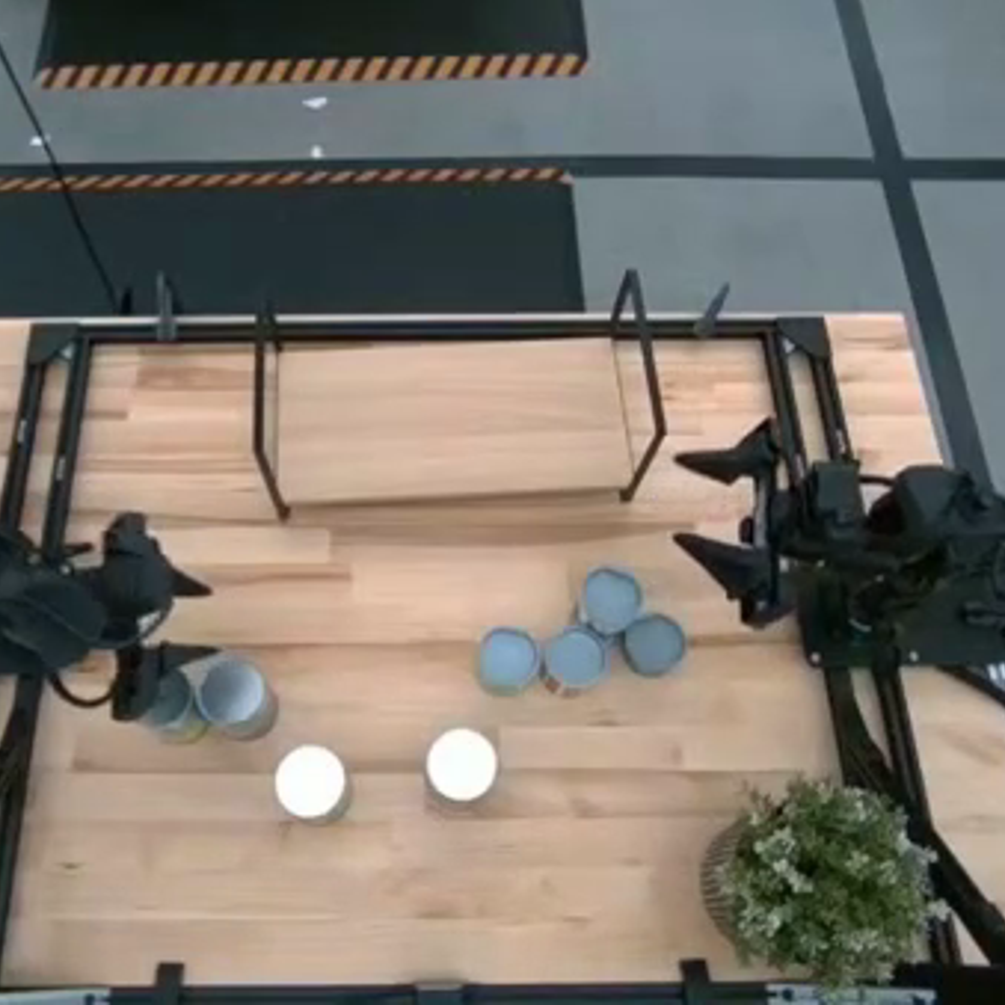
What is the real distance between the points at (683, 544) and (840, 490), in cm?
12.8
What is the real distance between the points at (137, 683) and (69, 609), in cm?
11.2
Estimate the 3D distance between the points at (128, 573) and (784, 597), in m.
0.53
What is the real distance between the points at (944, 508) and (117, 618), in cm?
66.7
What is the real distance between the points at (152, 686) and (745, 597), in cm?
49.8
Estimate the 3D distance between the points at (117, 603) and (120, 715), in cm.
9.6
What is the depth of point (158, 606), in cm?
77.5
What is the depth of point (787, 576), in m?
0.76
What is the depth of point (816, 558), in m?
0.81
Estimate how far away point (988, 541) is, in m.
0.82
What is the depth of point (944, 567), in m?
0.80
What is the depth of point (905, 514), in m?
0.75
